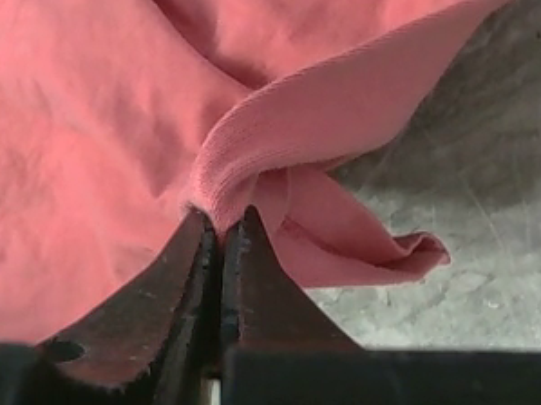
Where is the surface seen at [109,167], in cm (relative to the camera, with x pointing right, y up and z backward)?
(-9.3, 2.1, -40.8)

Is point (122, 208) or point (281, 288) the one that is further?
point (122, 208)

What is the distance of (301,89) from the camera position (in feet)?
0.568

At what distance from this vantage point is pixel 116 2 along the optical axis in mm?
353

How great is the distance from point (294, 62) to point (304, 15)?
0.021 meters

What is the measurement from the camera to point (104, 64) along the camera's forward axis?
1.182 ft

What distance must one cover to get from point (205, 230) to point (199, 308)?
0.032 metres

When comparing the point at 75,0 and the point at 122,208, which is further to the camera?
the point at 122,208

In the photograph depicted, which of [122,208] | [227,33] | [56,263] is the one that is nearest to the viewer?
[227,33]

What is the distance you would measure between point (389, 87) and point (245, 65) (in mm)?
136

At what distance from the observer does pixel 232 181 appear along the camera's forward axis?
0.491ft

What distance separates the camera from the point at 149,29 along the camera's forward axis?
341 millimetres

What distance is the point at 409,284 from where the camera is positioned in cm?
32.3

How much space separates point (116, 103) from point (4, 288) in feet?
0.770

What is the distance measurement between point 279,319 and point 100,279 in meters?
0.390

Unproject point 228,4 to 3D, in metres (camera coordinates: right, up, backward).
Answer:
(-0.019, 0.092, -0.323)

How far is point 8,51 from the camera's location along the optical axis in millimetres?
408

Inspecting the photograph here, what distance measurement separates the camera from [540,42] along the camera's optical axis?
10.70 inches

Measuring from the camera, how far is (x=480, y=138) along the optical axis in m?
0.293

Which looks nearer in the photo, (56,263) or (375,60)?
(375,60)

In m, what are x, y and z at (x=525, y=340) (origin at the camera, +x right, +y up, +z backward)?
(0.101, -0.054, -0.292)

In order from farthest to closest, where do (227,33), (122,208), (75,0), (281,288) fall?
1. (122,208)
2. (75,0)
3. (227,33)
4. (281,288)

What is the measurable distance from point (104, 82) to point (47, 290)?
0.197 metres
